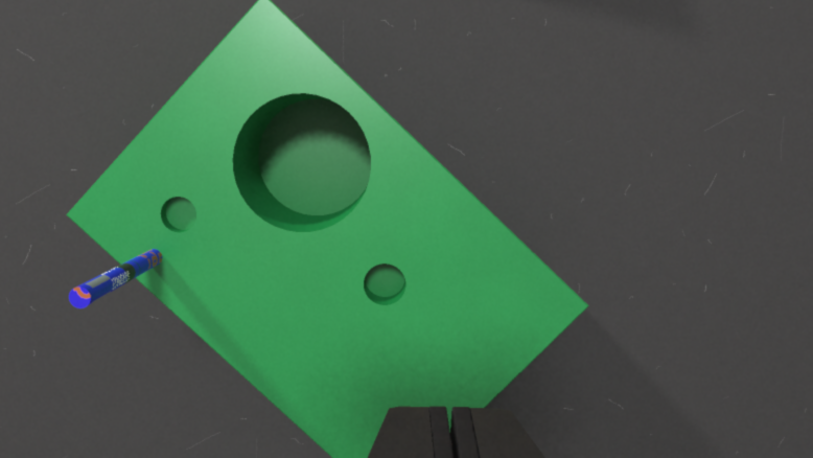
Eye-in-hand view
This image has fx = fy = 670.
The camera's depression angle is 81 deg.
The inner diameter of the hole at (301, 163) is 5 cm.
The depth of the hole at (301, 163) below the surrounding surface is 5 cm.
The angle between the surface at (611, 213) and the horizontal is 0 deg.
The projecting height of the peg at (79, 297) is 6 cm.
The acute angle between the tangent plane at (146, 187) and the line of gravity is 90 deg.
